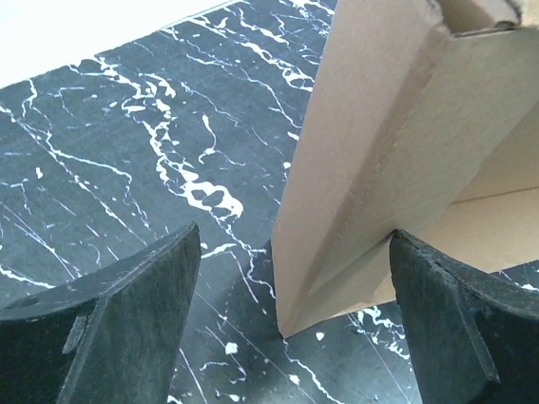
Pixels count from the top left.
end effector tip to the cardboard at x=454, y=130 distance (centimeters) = 7.5
